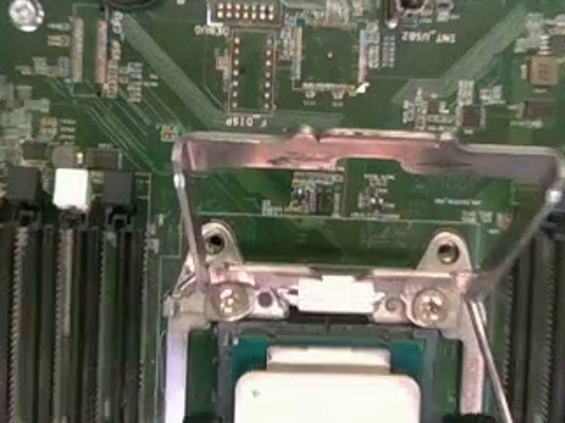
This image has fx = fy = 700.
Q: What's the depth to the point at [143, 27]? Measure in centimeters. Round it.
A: 16 cm.
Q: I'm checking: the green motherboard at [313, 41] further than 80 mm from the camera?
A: Yes.
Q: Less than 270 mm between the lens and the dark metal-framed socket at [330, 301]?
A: Yes.
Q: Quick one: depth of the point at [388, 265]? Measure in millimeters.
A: 169 mm.
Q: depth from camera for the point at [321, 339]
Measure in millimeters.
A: 165 mm.
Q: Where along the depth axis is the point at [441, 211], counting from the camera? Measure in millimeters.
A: 169 mm.
